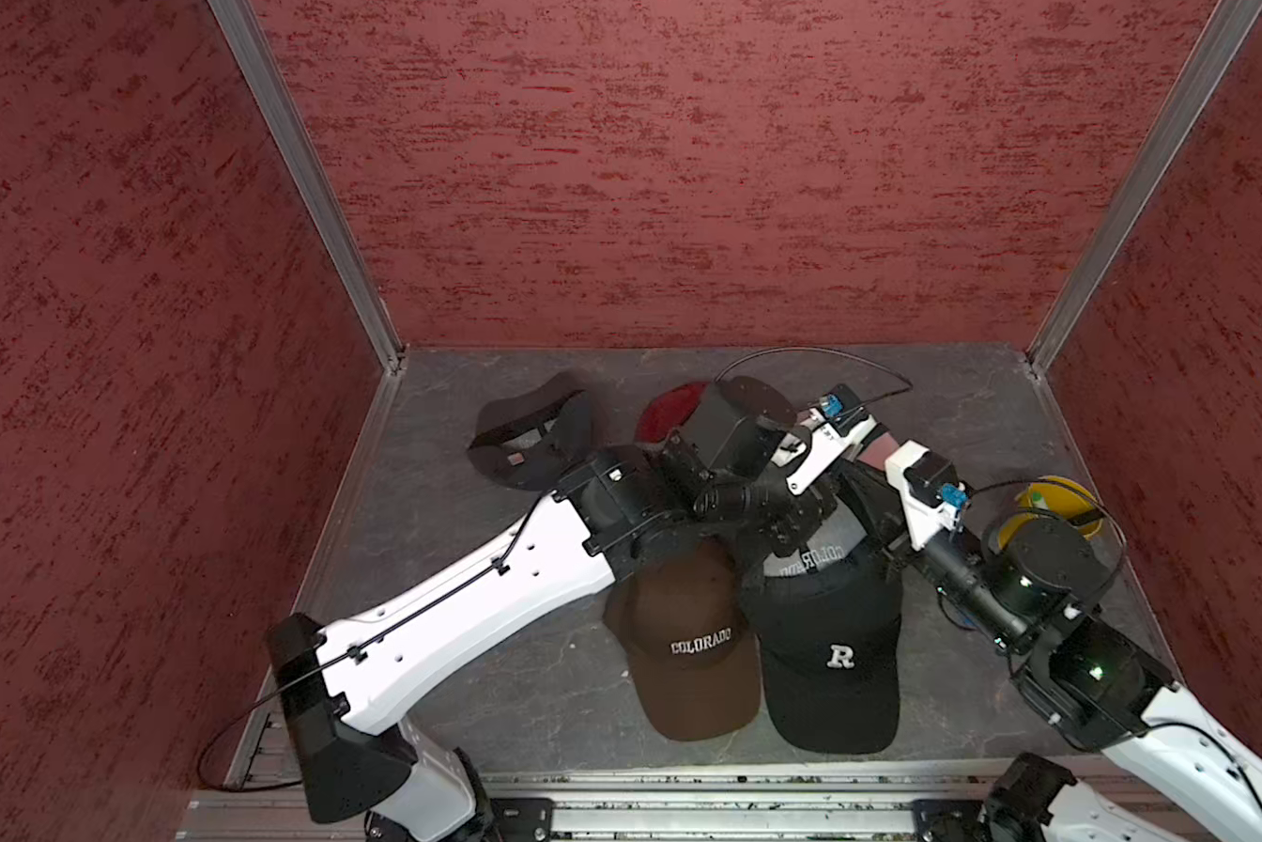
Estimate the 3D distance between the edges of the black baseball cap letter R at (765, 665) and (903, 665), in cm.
18.0
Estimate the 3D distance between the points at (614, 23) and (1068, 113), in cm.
61.7
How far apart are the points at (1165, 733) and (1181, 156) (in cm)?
81.0
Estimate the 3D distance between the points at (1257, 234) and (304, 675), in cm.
105.5
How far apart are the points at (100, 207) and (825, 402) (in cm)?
70.3
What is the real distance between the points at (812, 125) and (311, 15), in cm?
64.8
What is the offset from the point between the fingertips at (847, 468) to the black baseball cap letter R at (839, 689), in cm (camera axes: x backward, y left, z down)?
-19.1, -3.6, 29.0
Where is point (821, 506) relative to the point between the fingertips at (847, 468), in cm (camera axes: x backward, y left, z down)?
9.7, 4.5, 2.4
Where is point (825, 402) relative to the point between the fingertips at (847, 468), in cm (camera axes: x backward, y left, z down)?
12.7, 4.7, -6.1
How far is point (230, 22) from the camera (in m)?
0.815
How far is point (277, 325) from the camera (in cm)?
93.5
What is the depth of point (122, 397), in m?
0.675
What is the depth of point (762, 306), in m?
1.184
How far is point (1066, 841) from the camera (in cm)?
61.6
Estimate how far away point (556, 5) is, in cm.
81.4
